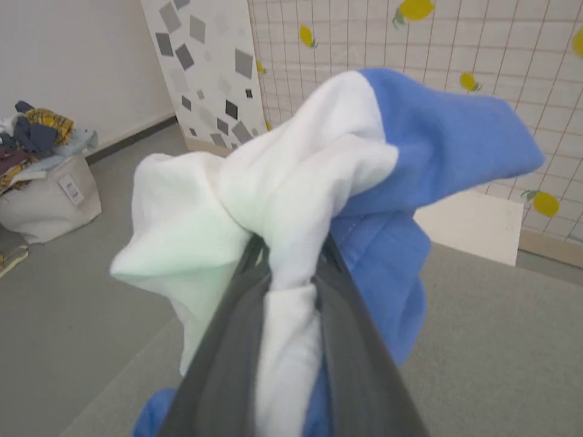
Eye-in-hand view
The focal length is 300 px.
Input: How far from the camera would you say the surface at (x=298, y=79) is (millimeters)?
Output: Somewhere near 882 millimeters.
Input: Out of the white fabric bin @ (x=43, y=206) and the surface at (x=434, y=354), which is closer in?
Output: The surface at (x=434, y=354) is closer.
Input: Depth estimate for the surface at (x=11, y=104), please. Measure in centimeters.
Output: Somewhere near 110.8 centimeters.
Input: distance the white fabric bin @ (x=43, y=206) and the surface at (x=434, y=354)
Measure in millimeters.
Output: Best guess: 1199 millimeters.
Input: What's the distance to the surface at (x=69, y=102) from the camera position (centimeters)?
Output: It's 128.4 centimeters away.
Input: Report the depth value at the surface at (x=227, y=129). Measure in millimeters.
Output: It's about 1182 millimeters away.
